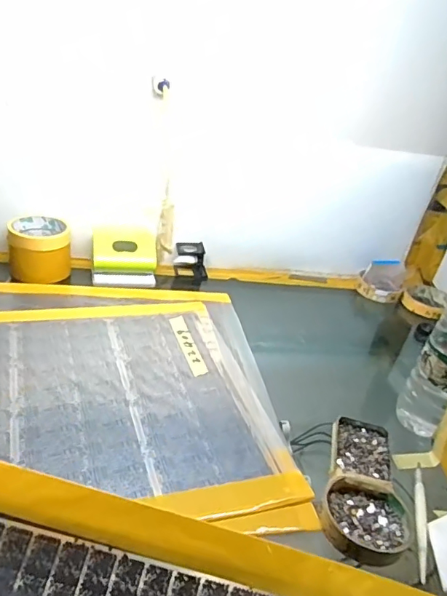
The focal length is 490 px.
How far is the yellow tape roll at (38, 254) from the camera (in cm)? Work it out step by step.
Edges: (38, 215), (38, 283)
Physical span ≈ 10.6 cm
Span in pixels = 283 - 215 = 68 px
Depth = focal length × physical span / span in pixels = 490 × 10.6 / 68 = 76.4 cm
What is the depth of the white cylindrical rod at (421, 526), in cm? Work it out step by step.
Edges: (418, 467), (425, 585)
Physical span ≈ 11.4 cm
Span in pixels = √((425 - 418)² + (585 - 467)²) = 118 px
Depth = focal length × physical span / span in pixels = 490 × 11.4 / 118 = 47.3 cm
